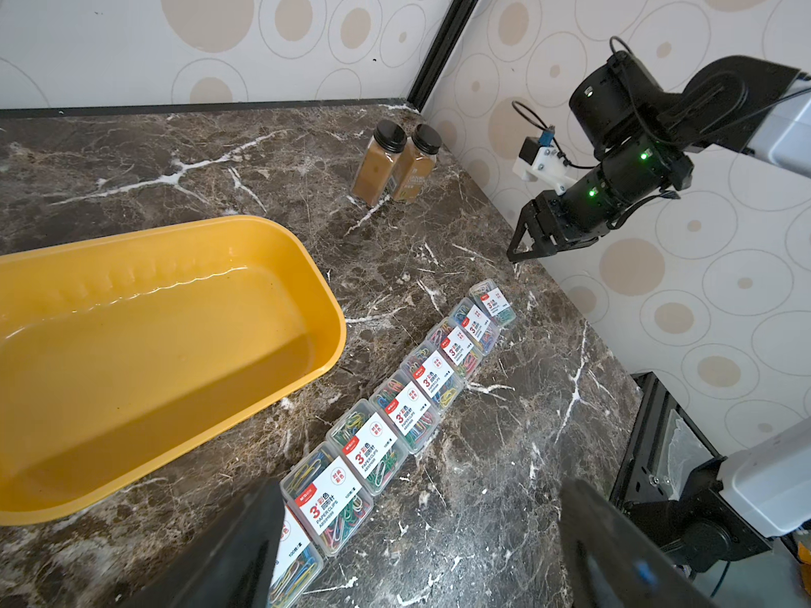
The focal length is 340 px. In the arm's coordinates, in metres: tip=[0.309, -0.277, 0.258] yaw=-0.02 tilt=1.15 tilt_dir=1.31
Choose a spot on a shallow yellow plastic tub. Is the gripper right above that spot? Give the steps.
Shallow yellow plastic tub: pixel (111, 346)
Going straight down, the gripper lands at: (275, 541)
Error right in the image ≈ -0.156 m
Error up in the image ≈ 0.121 m
Image right, in the arm's axes = (cos(yaw), sin(yaw)) = (cos(-0.02), sin(-0.02)) = (1.000, -0.020)
Image up, in the arm's axes = (-sin(yaw), cos(yaw)) = (0.020, 1.000)
Move = error right * image right + error up * image up = -0.156 * (1.000, -0.020) + 0.121 * (0.020, 1.000) = (-0.154, 0.124) m
Goal = tip + move = (0.309, -0.277) + (-0.154, 0.124) = (0.155, -0.153) m
Distance to move = sqrt((-0.154)^2 + 0.124^2) = 0.198 m
Lined up (within 0.02 m)? 0.198 >= 0.02, so no
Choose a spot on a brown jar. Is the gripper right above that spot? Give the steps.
Brown jar: pixel (387, 142)
Going straight down, the gripper lands at: (275, 541)
Error right in the image ≈ 0.031 m
Error up in the image ≈ 0.392 m
Image right, in the arm's axes = (cos(yaw), sin(yaw)) = (cos(-0.02), sin(-0.02)) = (1.000, -0.020)
Image up, in the arm's axes = (-sin(yaw), cos(yaw)) = (0.020, 1.000)
Move = error right * image right + error up * image up = 0.031 * (1.000, -0.020) + 0.392 * (0.020, 1.000) = (0.039, 0.391) m
Goal = tip + move = (0.309, -0.277) + (0.039, 0.391) = (0.348, 0.114) m
Distance to move = sqrt(0.039^2 + 0.391^2) = 0.393 m
Lined up (within 0.02 m)? 0.393 >= 0.02, so no
